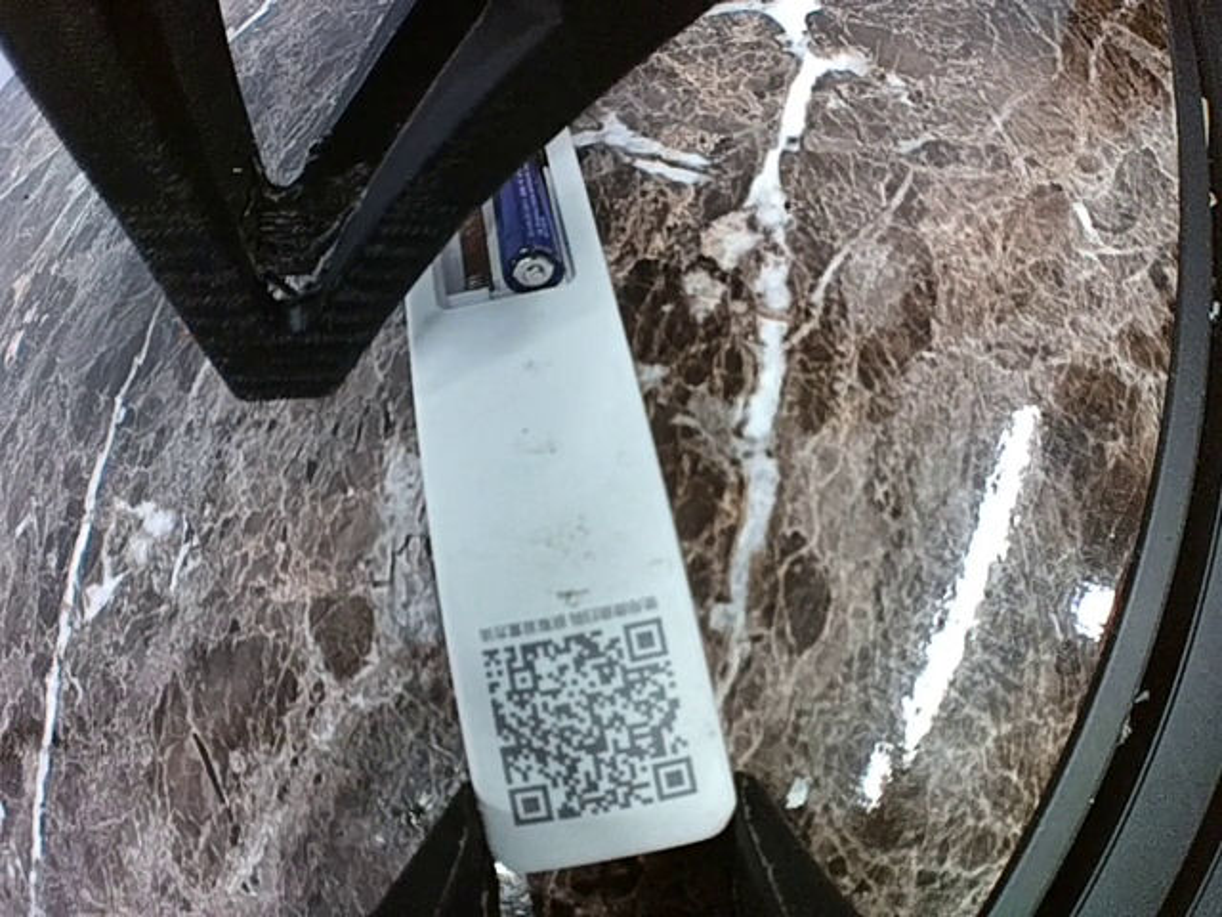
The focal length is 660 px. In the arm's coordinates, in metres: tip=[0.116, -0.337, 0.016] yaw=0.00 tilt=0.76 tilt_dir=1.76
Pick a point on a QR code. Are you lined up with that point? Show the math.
QR code: at (583, 702)
Where the gripper would land if lowered vertically: (610, 807)
Offset right in the picture ≈ -0.001 m
Offset up in the picture ≈ 0.018 m
Picture right, in the arm's axes = (cos(yaw), sin(yaw)) = (cos(0.00), sin(0.00)) = (1.000, 0.000)
Picture up, in the arm's axes = (-sin(yaw), cos(yaw)) = (0.000, 1.000)
Move = offset right × picture right + offset up × picture up = -0.001 × (1.000, 0.000) + 0.018 × (0.000, 1.000) = (-0.001, 0.018) m
New position = tip + move = (0.116, -0.337) + (-0.001, 0.018) = (0.115, -0.319) m
Length of the move = √((-0.001)² + 0.018²) = 0.018 m
Lined up (within 0.02 m)? 0.018 < 0.02, so yes
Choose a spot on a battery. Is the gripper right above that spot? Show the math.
Battery: at (527, 234)
Where the gripper would land if lowered vertically: (610, 807)
Offset right in the picture ≈ -0.008 m
Offset up in the picture ≈ 0.091 m
Picture right, in the arm's axes = (cos(yaw), sin(yaw)) = (cos(0.00), sin(0.00)) = (1.000, 0.000)
Picture up, in the arm's axes = (-sin(yaw), cos(yaw)) = (0.000, 1.000)
Move = offset right × picture right + offset up × picture up = -0.008 × (1.000, 0.000) + 0.091 × (0.000, 1.000) = (-0.008, 0.091) m
New position = tip + move = (0.116, -0.337) + (-0.008, 0.091) = (0.108, -0.246) m
Length of the move = √((-0.008)² + 0.091²) = 0.091 m
Lined up (within 0.02 m)? 0.091 ≥ 0.02, so no
